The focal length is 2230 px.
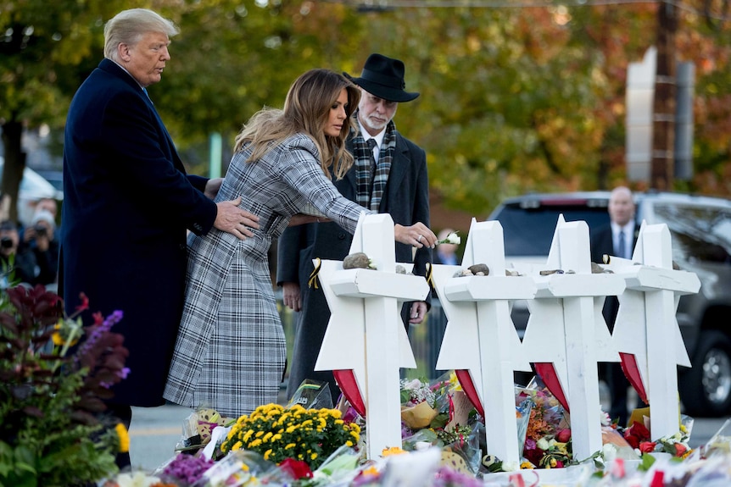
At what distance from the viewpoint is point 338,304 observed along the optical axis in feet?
27.1

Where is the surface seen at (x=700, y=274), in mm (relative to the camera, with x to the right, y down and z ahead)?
(3249, 304, 21594)

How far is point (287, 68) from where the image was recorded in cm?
3478

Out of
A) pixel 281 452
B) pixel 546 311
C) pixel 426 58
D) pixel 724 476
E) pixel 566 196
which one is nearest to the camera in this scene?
pixel 724 476

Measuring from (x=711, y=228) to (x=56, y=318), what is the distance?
1617 cm

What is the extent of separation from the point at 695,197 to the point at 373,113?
11671 mm

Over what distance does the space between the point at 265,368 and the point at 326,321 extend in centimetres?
200

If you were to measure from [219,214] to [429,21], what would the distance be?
98.3 feet

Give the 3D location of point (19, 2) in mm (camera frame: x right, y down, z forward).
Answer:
(-4009, -2794, 25859)

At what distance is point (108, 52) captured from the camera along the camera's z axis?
8.93 m

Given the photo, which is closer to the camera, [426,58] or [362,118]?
[362,118]

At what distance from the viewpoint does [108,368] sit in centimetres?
649

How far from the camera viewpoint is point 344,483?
6930 millimetres

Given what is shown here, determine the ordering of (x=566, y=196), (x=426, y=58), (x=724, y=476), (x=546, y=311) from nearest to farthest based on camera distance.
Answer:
(x=724, y=476) < (x=546, y=311) < (x=566, y=196) < (x=426, y=58)

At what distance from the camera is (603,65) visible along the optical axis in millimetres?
47531

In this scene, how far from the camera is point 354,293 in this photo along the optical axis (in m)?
8.04

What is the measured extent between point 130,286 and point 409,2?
30.3 metres

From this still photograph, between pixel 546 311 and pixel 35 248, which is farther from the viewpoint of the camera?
pixel 35 248

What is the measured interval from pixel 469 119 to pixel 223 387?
33.9 m

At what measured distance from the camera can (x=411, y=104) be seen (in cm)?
3853

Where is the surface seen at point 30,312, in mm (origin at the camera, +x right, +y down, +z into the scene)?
(-977, 203, 6508)

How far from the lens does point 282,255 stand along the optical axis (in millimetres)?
11289
